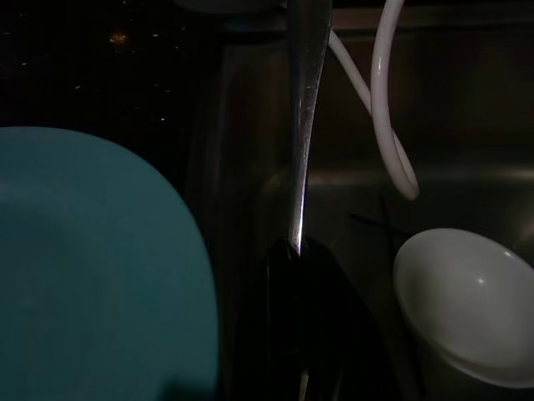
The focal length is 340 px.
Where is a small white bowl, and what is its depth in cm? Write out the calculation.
Location: (464, 290)
Opposite edges: (463, 230), (463, 372)
Apparent span = 372 - 230 = 142 px
Physical span ≈ 13.8 cm
Depth = focal length × physical span / apparent span = 340 × 13.8 / 142 = 33.0 cm
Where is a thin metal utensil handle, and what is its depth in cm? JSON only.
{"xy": [310, 16], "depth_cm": 10.7}
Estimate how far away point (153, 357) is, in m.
0.109
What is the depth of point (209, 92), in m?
0.239
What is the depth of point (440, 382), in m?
0.307
